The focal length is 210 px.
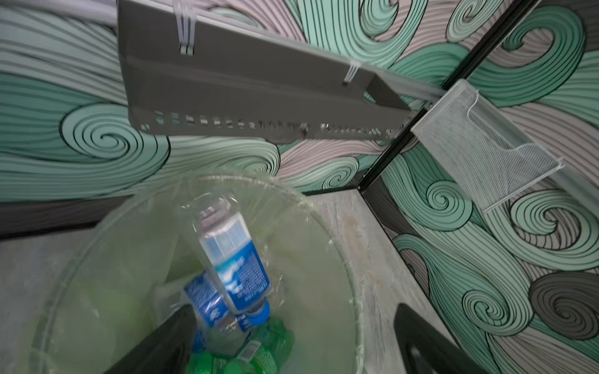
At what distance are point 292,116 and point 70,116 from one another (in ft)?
1.053

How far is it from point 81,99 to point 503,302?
0.967m

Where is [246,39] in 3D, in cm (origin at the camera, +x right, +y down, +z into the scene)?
(-6.5, -19.1, 28.0)

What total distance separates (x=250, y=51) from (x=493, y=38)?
0.588 meters

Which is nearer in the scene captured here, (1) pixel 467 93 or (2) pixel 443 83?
(1) pixel 467 93

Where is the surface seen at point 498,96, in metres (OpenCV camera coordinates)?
(0.492, -0.217, 0.508)

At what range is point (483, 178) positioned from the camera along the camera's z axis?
0.490 m

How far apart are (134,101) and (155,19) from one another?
0.393 ft

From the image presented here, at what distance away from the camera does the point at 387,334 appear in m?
0.524

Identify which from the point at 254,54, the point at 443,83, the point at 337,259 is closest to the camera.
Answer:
the point at 337,259

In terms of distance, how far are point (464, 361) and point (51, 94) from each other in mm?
457

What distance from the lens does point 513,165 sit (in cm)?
45.0

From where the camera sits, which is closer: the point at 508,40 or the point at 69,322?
the point at 69,322

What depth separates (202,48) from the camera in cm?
26.7

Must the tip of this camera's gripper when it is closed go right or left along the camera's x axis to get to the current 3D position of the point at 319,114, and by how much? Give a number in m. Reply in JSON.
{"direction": "right", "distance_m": 0.031}

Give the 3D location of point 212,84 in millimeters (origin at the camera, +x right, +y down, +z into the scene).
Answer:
(-73, -89, 186)

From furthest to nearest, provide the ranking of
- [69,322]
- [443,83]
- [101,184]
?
[443,83] > [101,184] > [69,322]

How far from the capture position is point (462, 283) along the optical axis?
2.049 ft

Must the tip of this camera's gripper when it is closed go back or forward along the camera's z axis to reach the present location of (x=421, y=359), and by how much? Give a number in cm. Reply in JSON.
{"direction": "back", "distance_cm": 1.8}

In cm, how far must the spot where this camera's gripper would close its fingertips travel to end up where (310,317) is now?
21.7

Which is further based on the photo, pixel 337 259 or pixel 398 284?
pixel 398 284

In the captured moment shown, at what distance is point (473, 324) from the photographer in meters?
0.613

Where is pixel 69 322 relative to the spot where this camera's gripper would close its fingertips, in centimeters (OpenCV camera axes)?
(-15.8, 3.5, 5.3)

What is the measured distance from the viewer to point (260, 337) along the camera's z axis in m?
0.284

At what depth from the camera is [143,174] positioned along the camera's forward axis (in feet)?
1.390

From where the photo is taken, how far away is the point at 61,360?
13.6cm

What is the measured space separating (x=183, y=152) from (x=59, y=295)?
31.9 centimetres
